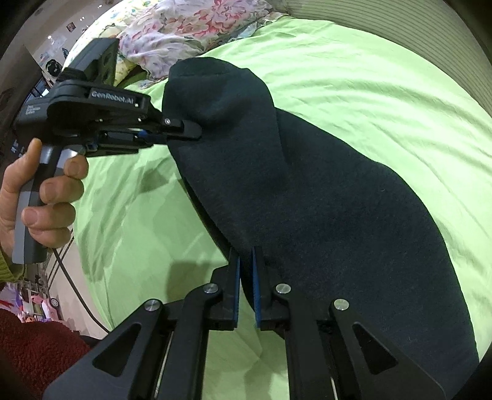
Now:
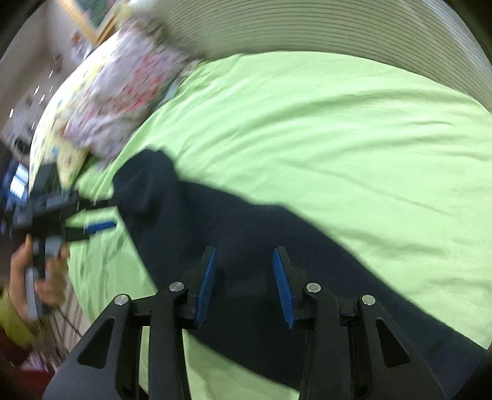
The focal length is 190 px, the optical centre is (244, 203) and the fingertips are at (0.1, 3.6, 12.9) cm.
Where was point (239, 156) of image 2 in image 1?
[332, 106]
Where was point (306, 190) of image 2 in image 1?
[399, 164]
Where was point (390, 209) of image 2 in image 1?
[459, 213]
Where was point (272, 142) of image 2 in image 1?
[369, 107]
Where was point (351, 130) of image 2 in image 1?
[438, 131]
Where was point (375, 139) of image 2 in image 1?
[453, 147]
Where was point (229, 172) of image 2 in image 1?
[320, 117]
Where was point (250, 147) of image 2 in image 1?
[344, 103]
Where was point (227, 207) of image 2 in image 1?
[327, 147]
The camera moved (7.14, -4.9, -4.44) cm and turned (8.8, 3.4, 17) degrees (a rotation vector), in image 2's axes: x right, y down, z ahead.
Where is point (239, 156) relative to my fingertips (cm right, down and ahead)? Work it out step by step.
In image 1: (332, 106)
Lens distortion: too large to triangulate
Estimated depth ≈ 27.0 cm
Right of the camera ≈ -0.8 cm
Down from the camera ≈ -6.9 cm
Offset = (right, down, depth) - fingertips = (-0.8, -6.9, 27.0) - (0.1, 3.6, 12.9) = (-0.9, -10.5, 14.1) cm
Would the fingertips close on that exact spot? no
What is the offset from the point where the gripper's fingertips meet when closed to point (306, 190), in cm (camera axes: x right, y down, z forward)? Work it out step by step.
In image 1: (399, 164)
Lens distortion: too large to triangulate
Estimated depth ≈ 21.3 cm
Right of the camera ≈ 7.1 cm
Down from the camera ≈ -1.5 cm
Offset = (right, down, depth) - fingertips = (7.1, -1.5, 21.3) - (0.1, 3.6, 12.9) = (7.0, -5.1, 8.4) cm
Would the fingertips close on that exact spot? no
